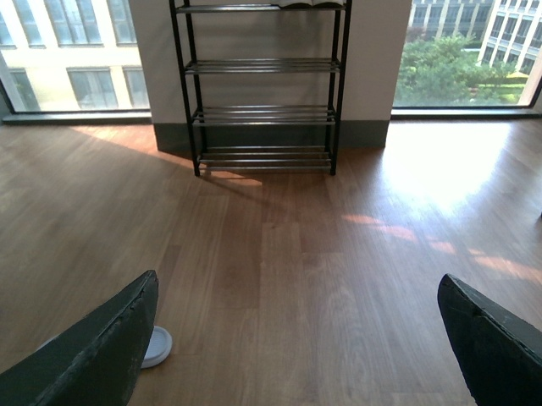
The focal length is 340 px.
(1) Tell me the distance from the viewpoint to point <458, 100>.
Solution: The camera's distance to point <458, 100> comes out to 1725 mm.
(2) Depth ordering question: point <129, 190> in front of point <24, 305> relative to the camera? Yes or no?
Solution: no
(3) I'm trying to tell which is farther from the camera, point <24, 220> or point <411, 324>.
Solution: Of point <24, 220> and point <411, 324>, the one farther from the camera is point <24, 220>.
